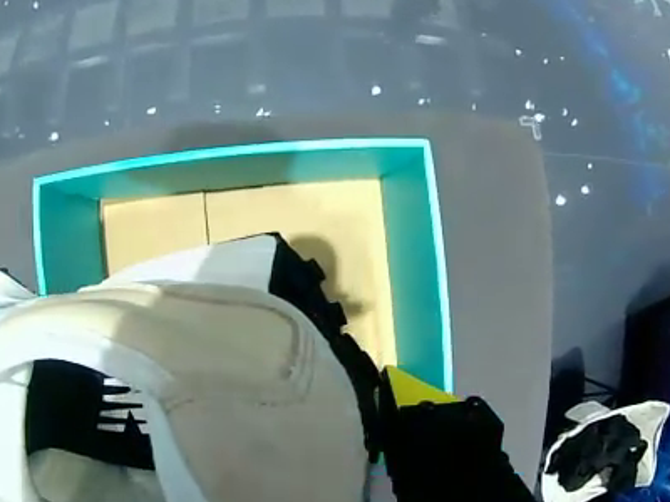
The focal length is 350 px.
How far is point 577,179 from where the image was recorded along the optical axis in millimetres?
1290

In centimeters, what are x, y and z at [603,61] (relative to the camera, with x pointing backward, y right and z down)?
(-130.8, 145.3, -103.2)

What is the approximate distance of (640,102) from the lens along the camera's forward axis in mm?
1389

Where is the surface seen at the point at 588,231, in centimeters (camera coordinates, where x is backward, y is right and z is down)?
(-131.2, 114.8, -8.1)

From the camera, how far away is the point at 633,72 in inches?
54.36

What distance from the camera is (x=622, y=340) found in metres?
1.40

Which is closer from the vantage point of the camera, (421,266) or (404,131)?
(421,266)

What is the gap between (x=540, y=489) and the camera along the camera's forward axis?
1.01 m

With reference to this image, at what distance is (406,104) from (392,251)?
8.43 inches

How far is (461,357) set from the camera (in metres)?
0.46

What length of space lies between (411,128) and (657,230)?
2.07 m

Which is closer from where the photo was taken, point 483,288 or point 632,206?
point 483,288

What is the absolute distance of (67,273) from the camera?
0.28m

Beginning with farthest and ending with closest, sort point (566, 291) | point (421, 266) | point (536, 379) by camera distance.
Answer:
point (566, 291) > point (536, 379) > point (421, 266)

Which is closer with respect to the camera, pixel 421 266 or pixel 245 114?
pixel 421 266

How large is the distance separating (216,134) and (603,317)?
1.81 metres

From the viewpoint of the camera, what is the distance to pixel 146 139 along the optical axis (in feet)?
1.28

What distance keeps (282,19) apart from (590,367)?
186.3 centimetres

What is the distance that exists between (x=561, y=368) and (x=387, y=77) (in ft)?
4.92

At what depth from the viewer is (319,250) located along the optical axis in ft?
1.37

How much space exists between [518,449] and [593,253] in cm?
126.1

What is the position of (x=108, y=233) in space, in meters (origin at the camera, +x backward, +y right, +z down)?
(-0.372, -0.279, -0.020)

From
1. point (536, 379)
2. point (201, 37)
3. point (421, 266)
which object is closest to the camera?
point (421, 266)
